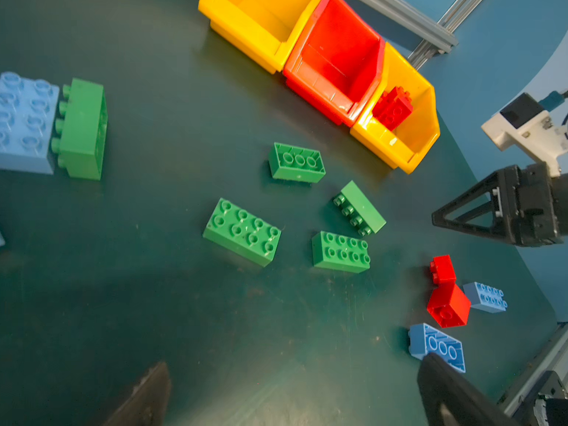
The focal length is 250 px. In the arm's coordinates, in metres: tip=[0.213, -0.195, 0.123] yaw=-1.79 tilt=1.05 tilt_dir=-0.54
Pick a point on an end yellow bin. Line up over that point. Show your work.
End yellow bin: pixel (249, 24)
Spot straight below the gripper: (211, 373)
Offset right in the image ≈ -0.017 m (measured in the arm's xy plane; from this camera angle, the point appears right of the landing spot)
Offset up in the image ≈ 0.353 m
Image right, in the arm's axes = (cos(yaw), sin(yaw)) = (cos(-1.79), sin(-1.79)) = (-0.217, -0.976)
Image up, in the arm's axes = (-sin(yaw), cos(yaw)) = (0.976, -0.217)
Move = offset right × image right + offset up × image up = -0.017 × (-0.217, -0.976) + 0.353 × (0.976, -0.217) = (0.348, -0.060) m
New position = tip + move = (0.213, -0.195) + (0.348, -0.060) = (0.561, -0.255) m
Distance to move = √(0.348² + (-0.060)²) = 0.353 m
Lined up before moving (within 0.02 m)? 0.353 ≥ 0.02, so no
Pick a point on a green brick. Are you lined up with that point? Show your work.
Green brick: pixel (236, 230)
Spot straight below the gripper: (211, 373)
Offset right in the image ≈ 0.002 m
Offset up in the image ≈ 0.101 m
Image right, in the arm's axes = (cos(yaw), sin(yaw)) = (cos(-1.79), sin(-1.79)) = (-0.217, -0.976)
Image up, in the arm's axes = (-sin(yaw), cos(yaw)) = (0.976, -0.217)
Move = offset right × image right + offset up × image up = 0.002 × (-0.217, -0.976) + 0.101 × (0.976, -0.217) = (0.098, -0.024) m
New position = tip + move = (0.213, -0.195) + (0.098, -0.024) = (0.311, -0.219) m
Distance to move = √(0.098² + (-0.024)²) = 0.101 m
Lined up (within 0.02 m)? 0.101 ≥ 0.02, so no
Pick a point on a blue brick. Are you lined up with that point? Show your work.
Blue brick: pixel (13, 146)
Spot straight below the gripper: (211, 373)
Offset right in the image ≈ -0.151 m
Offset up in the image ≈ 0.123 m
Image right, in the arm's axes = (cos(yaw), sin(yaw)) = (cos(-1.79), sin(-1.79)) = (-0.217, -0.976)
Image up, in the arm's axes = (-sin(yaw), cos(yaw)) = (0.976, -0.217)
Move = offset right × image right + offset up × image up = -0.151 × (-0.217, -0.976) + 0.123 × (0.976, -0.217) = (0.153, 0.121) m
New position = tip + move = (0.213, -0.195) + (0.153, 0.121) = (0.366, -0.074) m
Distance to move = √(0.153² + 0.121²) = 0.195 m
Lined up (within 0.02 m)? 0.195 ≥ 0.02, so no
